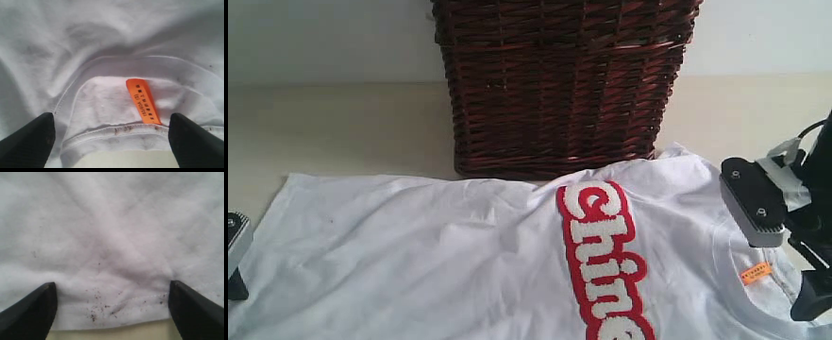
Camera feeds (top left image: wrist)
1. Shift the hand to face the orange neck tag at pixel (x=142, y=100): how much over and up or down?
right by 0.026 metres, up by 0.003 metres
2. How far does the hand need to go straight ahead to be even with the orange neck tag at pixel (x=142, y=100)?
0.029 metres
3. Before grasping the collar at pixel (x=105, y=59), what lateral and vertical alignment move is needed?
left by 0.006 metres, up by 0.037 metres
